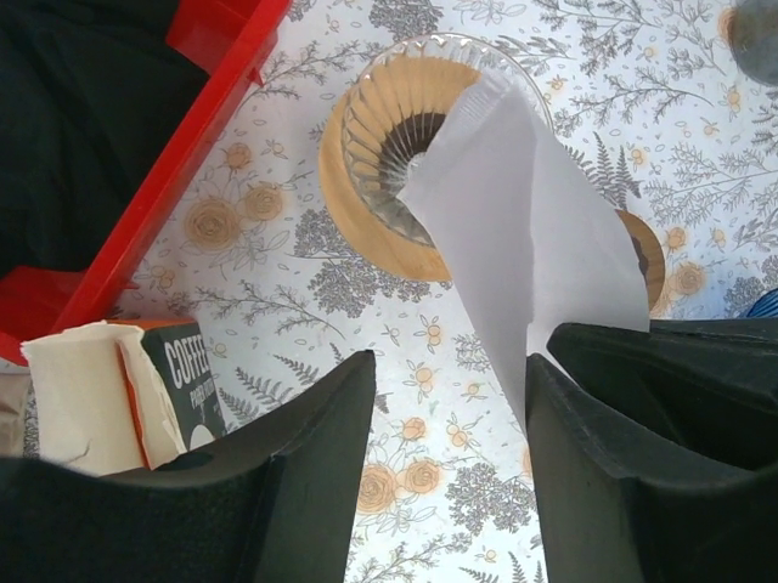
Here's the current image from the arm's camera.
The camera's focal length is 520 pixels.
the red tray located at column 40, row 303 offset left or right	Left 289 mm.
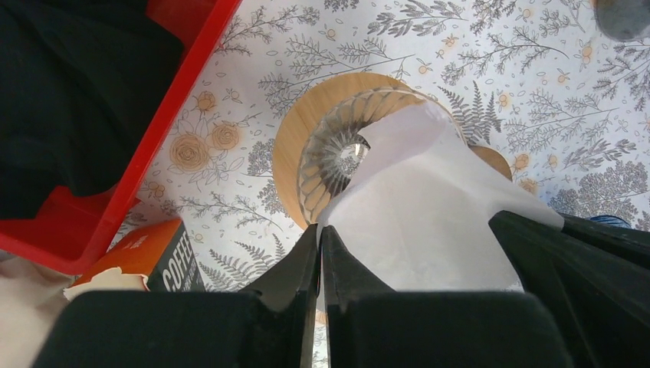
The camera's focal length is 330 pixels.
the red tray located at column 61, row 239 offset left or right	Left 230 mm.
